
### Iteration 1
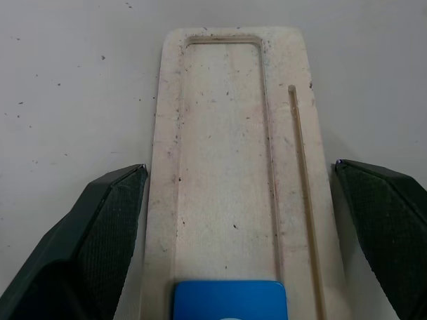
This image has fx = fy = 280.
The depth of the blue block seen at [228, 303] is 7.5 cm.
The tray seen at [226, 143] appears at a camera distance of 10.1 cm.

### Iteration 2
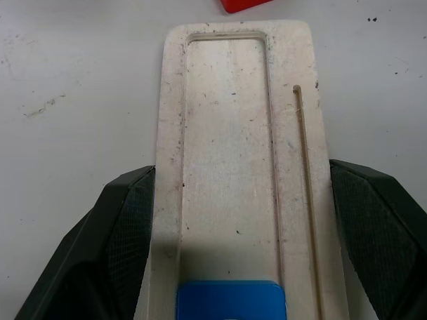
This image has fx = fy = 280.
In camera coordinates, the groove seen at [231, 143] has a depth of 10.2 cm.

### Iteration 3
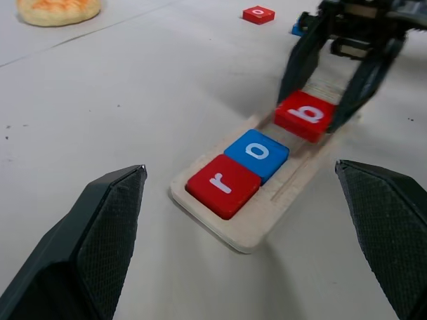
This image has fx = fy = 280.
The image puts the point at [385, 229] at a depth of 7.4 cm.

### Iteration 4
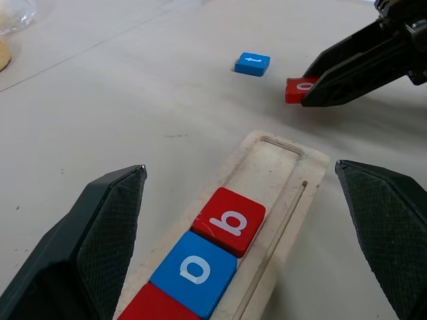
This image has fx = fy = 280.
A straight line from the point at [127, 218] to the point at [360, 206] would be 7.3 cm long.
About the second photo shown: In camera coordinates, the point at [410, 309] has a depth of 6.2 cm.
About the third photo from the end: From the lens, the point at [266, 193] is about 9.5 cm away.

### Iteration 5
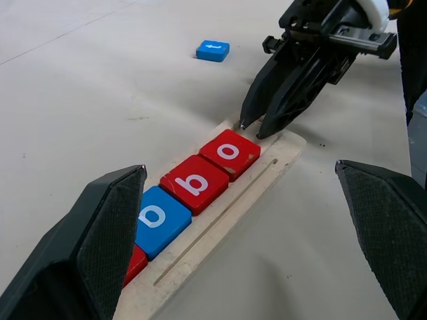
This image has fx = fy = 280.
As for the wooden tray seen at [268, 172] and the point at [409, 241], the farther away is the wooden tray seen at [268, 172].
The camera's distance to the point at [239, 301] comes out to 12.3 cm.
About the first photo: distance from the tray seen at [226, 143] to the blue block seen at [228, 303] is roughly 5.2 cm
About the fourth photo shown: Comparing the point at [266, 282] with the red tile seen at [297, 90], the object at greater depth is the red tile seen at [297, 90].
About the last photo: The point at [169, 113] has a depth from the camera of 22.1 cm.
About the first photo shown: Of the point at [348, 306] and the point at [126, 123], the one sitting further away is the point at [126, 123].
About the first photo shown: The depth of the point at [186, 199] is 9.4 cm.
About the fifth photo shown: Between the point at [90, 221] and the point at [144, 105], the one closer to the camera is the point at [90, 221].
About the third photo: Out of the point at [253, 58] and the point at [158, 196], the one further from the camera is the point at [253, 58].
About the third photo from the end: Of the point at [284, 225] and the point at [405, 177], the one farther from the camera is the point at [284, 225].
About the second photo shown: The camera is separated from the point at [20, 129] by 11.0 cm.
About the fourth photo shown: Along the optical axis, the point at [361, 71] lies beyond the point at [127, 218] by 9.0 cm.
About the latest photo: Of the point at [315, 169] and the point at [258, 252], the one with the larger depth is the point at [315, 169].
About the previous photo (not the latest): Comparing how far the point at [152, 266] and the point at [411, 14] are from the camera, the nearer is the point at [152, 266].
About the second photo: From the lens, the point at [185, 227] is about 9.2 cm away.
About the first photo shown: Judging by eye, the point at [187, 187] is 9.5 cm from the camera.
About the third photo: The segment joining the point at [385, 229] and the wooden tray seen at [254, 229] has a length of 7.0 cm.
